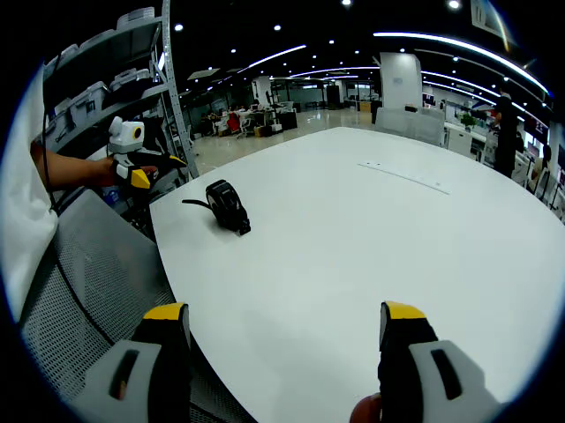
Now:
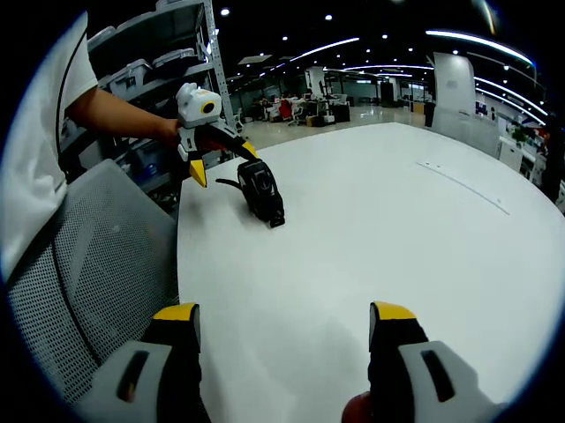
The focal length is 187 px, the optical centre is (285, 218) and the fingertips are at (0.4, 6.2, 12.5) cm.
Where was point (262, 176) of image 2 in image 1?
[228, 194]
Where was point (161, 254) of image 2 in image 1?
[147, 273]
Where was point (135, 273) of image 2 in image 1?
[126, 292]
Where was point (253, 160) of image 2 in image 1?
[219, 182]
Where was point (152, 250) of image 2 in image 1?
[137, 270]
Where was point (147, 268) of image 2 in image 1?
[137, 287]
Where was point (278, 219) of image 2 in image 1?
[245, 227]
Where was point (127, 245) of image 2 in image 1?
[115, 266]
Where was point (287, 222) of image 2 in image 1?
[252, 229]
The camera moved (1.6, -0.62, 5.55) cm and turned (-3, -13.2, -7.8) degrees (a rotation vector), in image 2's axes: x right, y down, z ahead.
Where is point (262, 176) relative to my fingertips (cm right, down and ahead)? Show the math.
Match in image 1: (228, 194)
Lens distortion: too large to triangulate
Depth by eye: about 26.4 cm
Right of the camera = (x - centre x) * depth / focal length = (262 - 285) * 26.4 / 187 = -3.2 cm
Down from the camera = (y - centre y) * depth / focal length = (176 - 218) * 26.4 / 187 = -5.9 cm
From the fingertips = (right, down, depth) - fingertips = (-3.2, -5.9, 26.4) - (0.4, 6.2, 12.5) = (-3.6, -12.1, 13.9) cm
Would the fingertips close on that exact spot? no
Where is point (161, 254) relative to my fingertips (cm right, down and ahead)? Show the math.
Match in image 1: (147, 273)
Lens distortion: too large to triangulate
Depth by eye: about 25.4 cm
Right of the camera: about -20.2 cm
Down from the camera: about 5.9 cm
From the fingertips = (right, down, depth) - fingertips = (-20.2, 5.9, 25.4) - (0.4, 6.2, 12.5) = (-20.6, -0.3, 12.9) cm
Would the fingertips close on that exact spot? no
